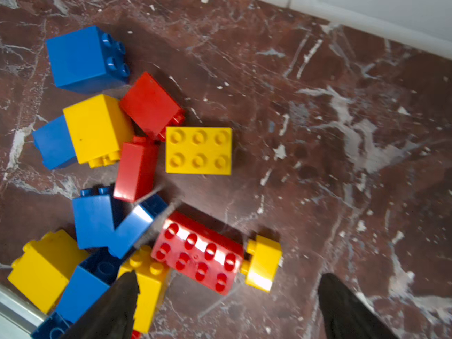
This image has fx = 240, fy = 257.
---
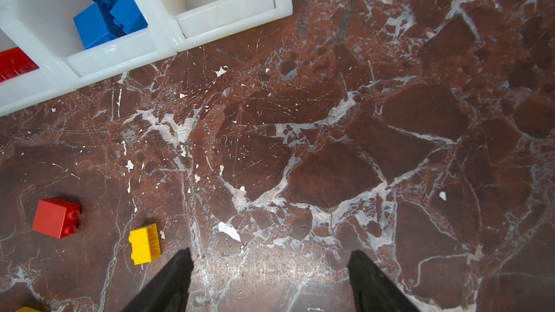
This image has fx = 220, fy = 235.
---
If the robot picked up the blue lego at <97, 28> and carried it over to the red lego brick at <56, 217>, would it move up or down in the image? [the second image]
down

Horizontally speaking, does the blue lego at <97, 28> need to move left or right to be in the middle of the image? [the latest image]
right

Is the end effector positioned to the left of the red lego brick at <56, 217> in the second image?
No

